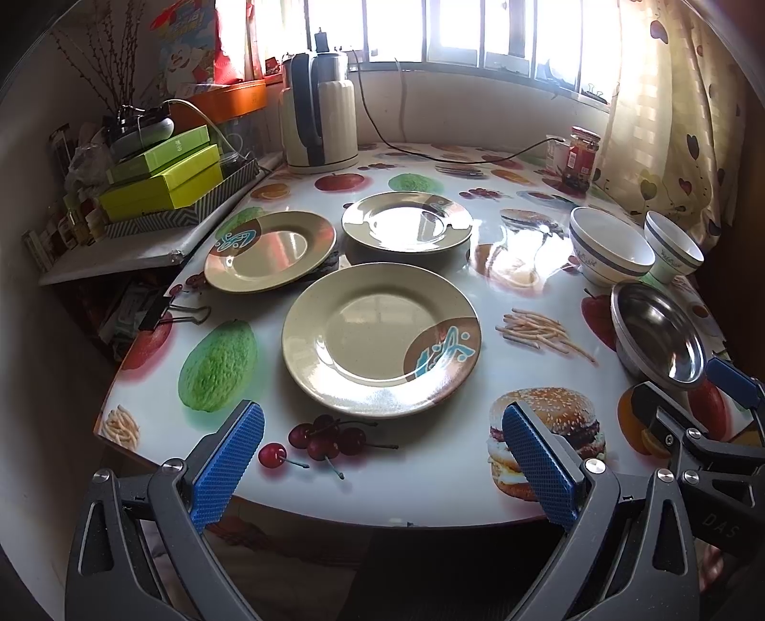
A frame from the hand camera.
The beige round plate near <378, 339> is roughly 14.5 cm across.
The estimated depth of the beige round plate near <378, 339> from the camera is 22.1 cm.
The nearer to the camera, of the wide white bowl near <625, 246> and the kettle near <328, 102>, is the wide white bowl.
